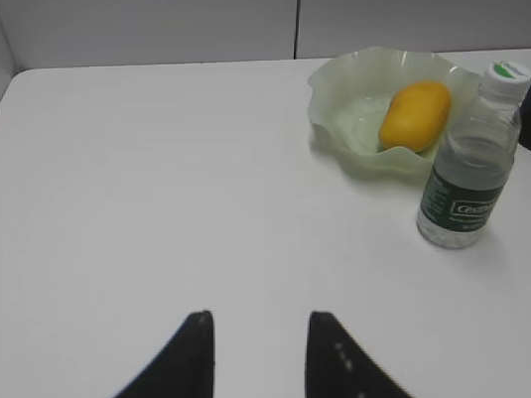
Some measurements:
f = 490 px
true length of the bottle at (x=466, y=175) = 17 cm.
